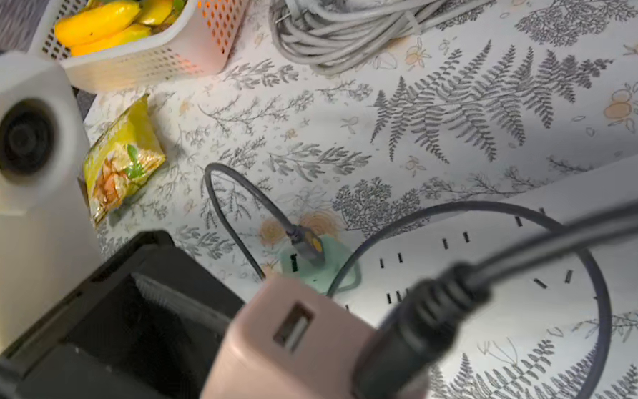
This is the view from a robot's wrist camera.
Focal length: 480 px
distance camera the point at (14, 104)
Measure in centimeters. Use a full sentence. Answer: The point at (14, 104) lies at roughly 10.7cm from the camera.
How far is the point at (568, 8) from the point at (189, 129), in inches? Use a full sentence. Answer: The direct distance between the point at (568, 8) and the point at (189, 129) works out to 14.2in.
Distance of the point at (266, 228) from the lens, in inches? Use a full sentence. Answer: Along the camera's viewing axis, the point at (266, 228) is 18.1in out.
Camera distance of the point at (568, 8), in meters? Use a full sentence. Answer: The point at (568, 8) lies at roughly 0.431m from the camera.
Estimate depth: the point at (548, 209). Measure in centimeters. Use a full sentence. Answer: The estimated depth of the point at (548, 209) from the camera is 34.0cm.
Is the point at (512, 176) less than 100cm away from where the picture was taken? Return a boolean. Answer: true
